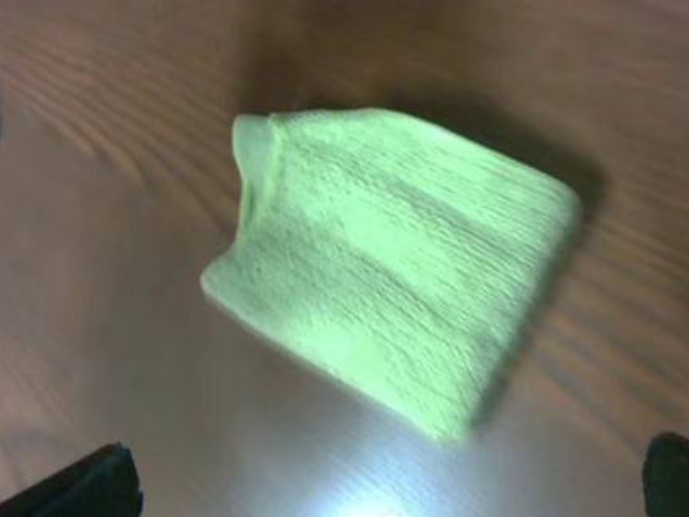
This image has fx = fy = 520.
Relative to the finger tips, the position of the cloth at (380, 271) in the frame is higher.
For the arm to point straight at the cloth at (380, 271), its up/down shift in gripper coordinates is 21 mm down.
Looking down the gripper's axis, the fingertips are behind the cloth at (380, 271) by 148 mm.
